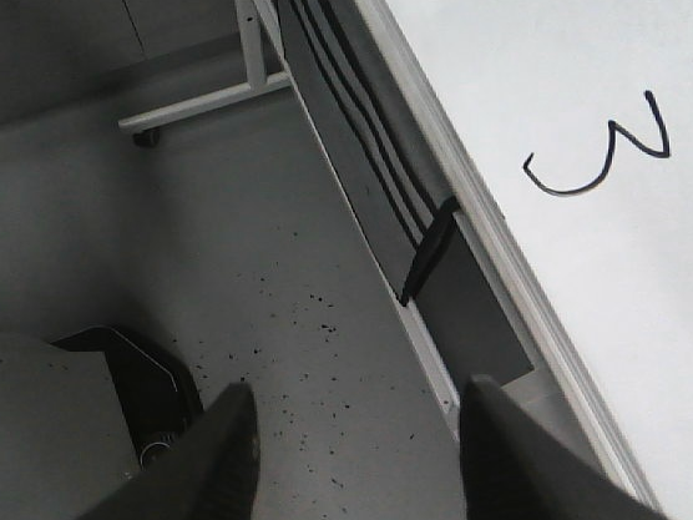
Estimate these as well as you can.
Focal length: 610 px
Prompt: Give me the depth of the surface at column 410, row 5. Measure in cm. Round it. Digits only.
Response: 38

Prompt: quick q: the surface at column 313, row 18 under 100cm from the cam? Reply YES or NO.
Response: YES

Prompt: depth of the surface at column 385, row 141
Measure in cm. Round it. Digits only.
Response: 55

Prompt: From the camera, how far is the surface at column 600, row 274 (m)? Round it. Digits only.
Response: 0.31

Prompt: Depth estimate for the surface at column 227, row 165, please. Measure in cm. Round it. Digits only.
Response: 127

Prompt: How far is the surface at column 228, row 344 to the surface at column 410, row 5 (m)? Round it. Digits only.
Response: 0.86

